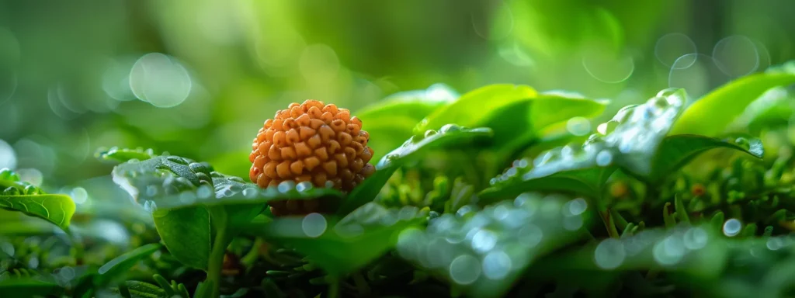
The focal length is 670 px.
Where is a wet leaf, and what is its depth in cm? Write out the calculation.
Location: (596, 153)
Endpoints: (487, 199), (681, 111)
Size in the image = √((681 − 487)² + (199 − 111)²) = 213 px
Real size ≈ 2.4 cm
Depth = focal length × real size / size in the image = 670 × 2.4 / 213 = 7.5 cm
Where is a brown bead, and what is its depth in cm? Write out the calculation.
Location: (309, 152)
Endpoints: (249, 169), (368, 139)
Size in the image = √((368 − 249)² + (169 − 139)²) = 123 px
Real size ≈ 1.6 cm
Depth = focal length × real size / size in the image = 670 × 1.6 / 123 = 8.7 cm
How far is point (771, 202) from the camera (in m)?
0.097
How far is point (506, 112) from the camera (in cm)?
10.4
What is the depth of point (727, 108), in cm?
10.5
